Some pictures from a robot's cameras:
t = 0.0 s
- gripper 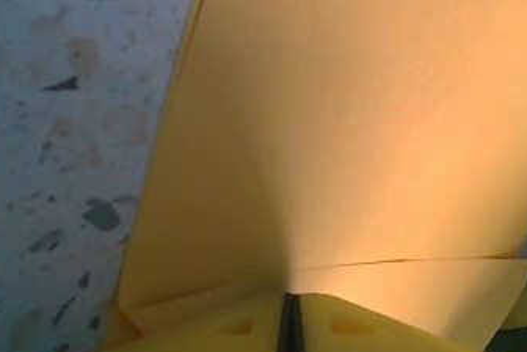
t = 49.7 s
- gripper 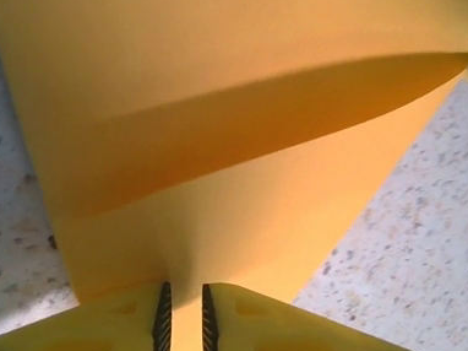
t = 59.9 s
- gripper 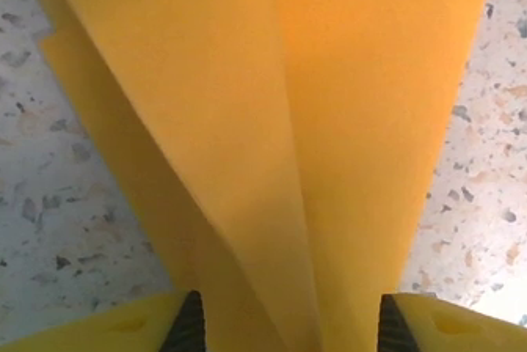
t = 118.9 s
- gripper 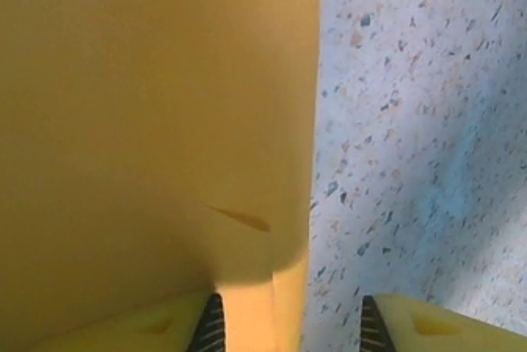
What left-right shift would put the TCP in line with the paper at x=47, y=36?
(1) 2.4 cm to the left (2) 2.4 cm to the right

(1) 2.4 cm to the left

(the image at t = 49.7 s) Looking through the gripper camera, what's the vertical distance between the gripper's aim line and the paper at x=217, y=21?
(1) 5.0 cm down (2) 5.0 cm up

(2) 5.0 cm up

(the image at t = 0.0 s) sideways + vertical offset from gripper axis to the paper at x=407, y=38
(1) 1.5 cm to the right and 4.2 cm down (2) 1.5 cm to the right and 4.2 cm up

(2) 1.5 cm to the right and 4.2 cm up

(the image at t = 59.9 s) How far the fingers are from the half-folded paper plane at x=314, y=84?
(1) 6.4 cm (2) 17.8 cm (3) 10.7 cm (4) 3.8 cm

(4) 3.8 cm

